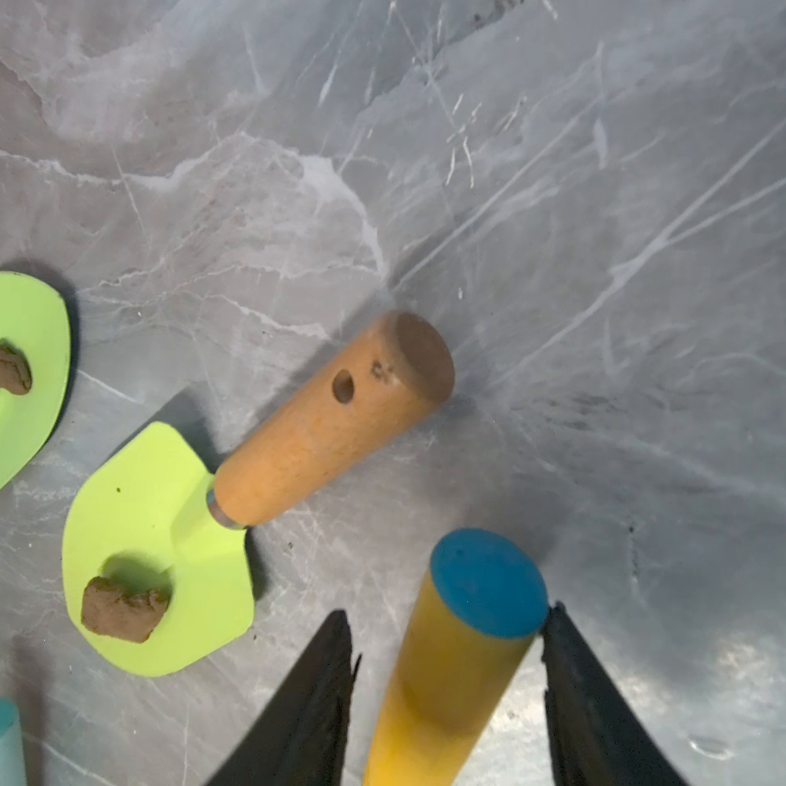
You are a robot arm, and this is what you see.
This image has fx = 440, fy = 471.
<question>Would you say the bright metal ferrule is left or right of the gripper? Reply in plain English.</question>
<answer>From what I can see, left.</answer>
<question>How should the TCP move vertically in its camera image, up or down, to point straight at the blue end cap? Reply in plain English.</question>
<answer>Go up.</answer>
<question>How far should the end effector advance along its axis to be level with the bright metal ferrule? [inches] Reply in plain English.</question>
<answer>It's 1.4 inches.</answer>
